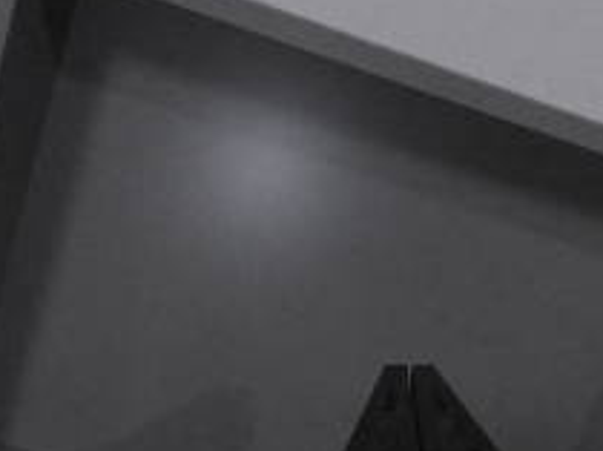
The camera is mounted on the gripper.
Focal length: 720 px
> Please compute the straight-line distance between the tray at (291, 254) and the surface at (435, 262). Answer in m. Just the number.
0.038
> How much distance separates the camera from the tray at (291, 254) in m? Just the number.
0.192
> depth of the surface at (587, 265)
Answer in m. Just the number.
0.190
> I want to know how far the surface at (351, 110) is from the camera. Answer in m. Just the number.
0.180
